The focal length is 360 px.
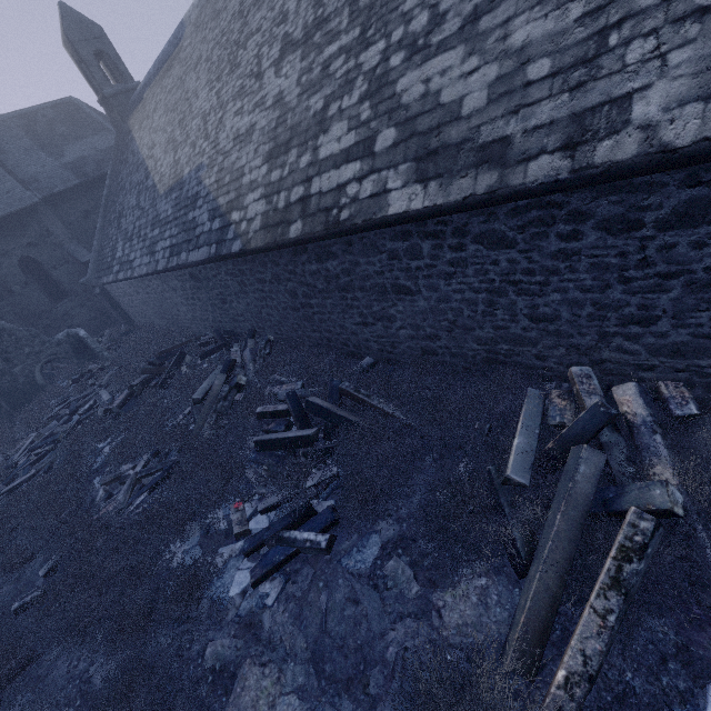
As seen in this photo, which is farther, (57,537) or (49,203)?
(49,203)

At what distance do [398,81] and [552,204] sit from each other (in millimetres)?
2773

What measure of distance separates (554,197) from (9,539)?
36.9 feet

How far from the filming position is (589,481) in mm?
3207

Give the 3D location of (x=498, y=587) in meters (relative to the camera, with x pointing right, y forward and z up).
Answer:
(1.34, 3.33, -2.17)

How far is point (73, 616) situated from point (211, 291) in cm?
733

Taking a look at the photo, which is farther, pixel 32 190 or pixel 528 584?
pixel 32 190

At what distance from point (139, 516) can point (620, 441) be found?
270 inches

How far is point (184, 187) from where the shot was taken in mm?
10000

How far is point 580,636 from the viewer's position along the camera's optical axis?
2.58 meters

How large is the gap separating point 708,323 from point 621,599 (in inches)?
100

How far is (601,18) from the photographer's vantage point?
303cm

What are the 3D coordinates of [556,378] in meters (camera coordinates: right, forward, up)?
(2.66, 4.71, -0.30)

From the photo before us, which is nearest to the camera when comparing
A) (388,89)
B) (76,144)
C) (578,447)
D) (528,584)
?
(528,584)

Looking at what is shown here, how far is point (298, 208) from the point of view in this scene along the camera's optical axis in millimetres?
5852

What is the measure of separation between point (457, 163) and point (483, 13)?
1.70 metres

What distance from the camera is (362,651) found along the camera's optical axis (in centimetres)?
337

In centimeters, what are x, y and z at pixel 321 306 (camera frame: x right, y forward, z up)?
(-67, 700, 97)

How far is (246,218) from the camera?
23.4 feet

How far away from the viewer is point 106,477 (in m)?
7.68

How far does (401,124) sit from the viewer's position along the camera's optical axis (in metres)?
4.46

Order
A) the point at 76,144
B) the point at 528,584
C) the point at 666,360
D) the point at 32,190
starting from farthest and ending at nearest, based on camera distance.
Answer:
1. the point at 76,144
2. the point at 32,190
3. the point at 666,360
4. the point at 528,584

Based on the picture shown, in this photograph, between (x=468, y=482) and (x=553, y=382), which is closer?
(x=468, y=482)
